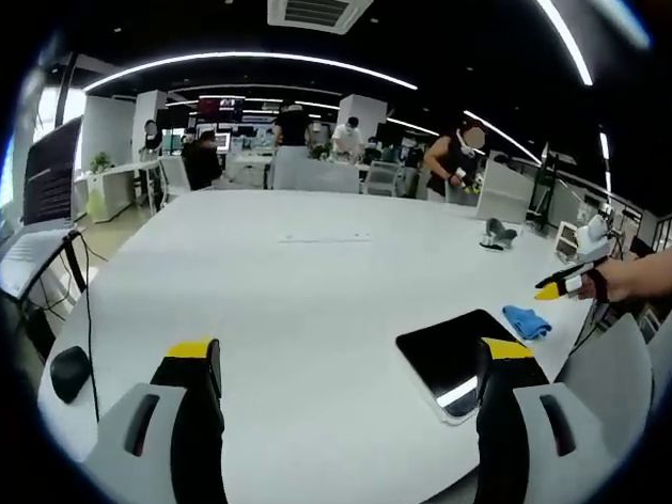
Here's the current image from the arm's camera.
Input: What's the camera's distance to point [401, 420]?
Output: 19.8 cm.
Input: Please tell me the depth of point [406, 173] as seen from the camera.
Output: 383.4 cm.
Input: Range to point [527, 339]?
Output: 30.3 cm.
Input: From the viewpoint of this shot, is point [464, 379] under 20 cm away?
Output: No.
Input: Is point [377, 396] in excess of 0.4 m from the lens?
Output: No.
